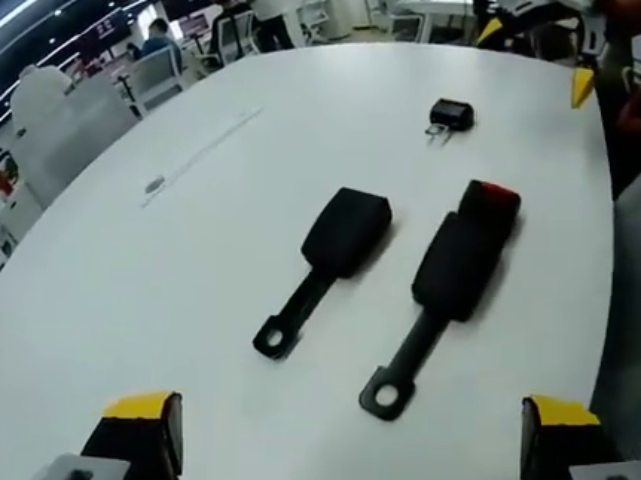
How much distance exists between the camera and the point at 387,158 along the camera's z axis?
1.113 ft

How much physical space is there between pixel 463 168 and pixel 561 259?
0.463ft

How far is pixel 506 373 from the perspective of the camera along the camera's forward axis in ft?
0.54

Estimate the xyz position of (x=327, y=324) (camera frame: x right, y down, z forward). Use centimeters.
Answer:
(0.5, 6.2, 22.5)

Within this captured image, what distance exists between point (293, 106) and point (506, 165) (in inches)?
14.22

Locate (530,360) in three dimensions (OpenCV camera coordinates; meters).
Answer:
(0.136, 0.079, 0.163)

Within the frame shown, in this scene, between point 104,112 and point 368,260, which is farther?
point 104,112

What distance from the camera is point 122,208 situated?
0.45 meters

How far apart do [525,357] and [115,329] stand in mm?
373

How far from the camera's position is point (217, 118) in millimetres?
576

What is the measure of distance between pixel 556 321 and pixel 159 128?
32.44 inches

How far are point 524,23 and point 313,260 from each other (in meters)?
0.37

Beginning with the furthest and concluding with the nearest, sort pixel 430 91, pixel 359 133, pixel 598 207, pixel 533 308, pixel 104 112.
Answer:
1. pixel 104 112
2. pixel 430 91
3. pixel 359 133
4. pixel 598 207
5. pixel 533 308

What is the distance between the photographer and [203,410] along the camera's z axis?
0.20 meters

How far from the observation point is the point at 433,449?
14.8cm

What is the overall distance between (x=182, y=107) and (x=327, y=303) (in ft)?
2.43

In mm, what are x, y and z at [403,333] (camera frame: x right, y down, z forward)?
(56, 64, 205)

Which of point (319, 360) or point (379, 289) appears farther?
point (379, 289)

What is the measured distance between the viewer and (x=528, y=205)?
9.66 inches

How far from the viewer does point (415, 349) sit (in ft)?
0.62

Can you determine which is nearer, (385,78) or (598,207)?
(598,207)

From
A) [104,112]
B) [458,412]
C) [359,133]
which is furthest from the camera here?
[104,112]

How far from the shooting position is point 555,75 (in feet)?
1.40
